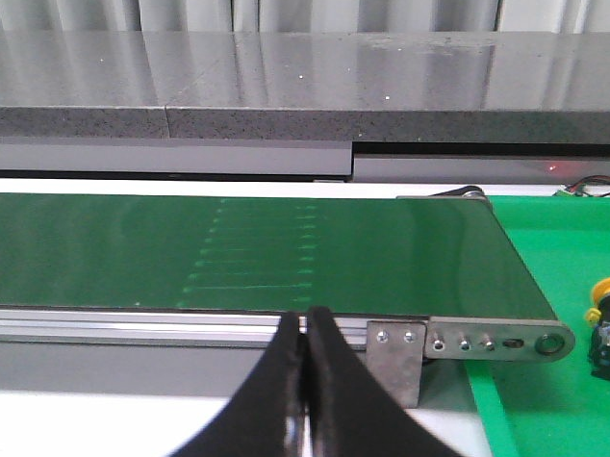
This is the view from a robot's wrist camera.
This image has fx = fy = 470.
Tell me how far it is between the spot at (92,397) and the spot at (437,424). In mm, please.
222
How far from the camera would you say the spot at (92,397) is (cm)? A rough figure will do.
32
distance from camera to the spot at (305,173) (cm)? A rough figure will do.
60
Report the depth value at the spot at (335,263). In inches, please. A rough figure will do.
13
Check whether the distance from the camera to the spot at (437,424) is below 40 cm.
Yes.
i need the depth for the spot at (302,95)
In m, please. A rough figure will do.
0.60
